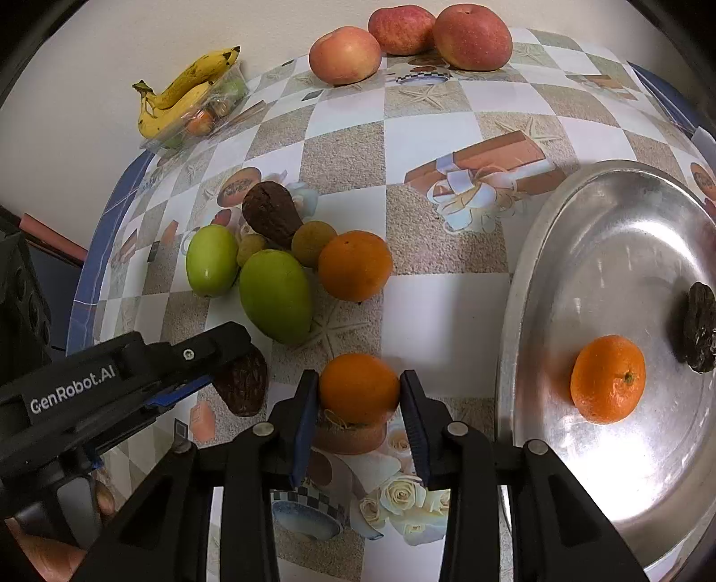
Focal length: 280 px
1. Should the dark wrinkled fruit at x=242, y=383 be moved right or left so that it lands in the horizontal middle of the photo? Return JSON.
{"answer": "right"}
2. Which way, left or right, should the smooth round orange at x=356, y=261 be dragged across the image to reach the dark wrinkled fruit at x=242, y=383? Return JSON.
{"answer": "left"}
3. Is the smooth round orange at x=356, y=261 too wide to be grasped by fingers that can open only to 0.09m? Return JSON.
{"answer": false}
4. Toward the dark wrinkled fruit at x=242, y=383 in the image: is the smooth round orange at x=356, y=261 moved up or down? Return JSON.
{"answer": "down"}
